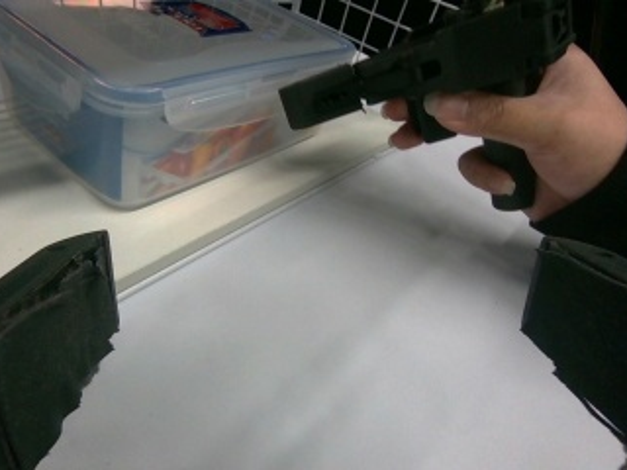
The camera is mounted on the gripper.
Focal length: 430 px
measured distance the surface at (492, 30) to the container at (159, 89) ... 5.6 inches
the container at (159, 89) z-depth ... 6.9 inches
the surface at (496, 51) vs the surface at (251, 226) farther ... The surface at (251, 226)
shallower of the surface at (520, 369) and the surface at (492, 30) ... The surface at (492, 30)
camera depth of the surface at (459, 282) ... 10.6 inches
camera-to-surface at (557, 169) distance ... 9.1 inches
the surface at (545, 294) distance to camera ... 3.4 inches
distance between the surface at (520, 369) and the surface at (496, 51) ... 6.2 inches
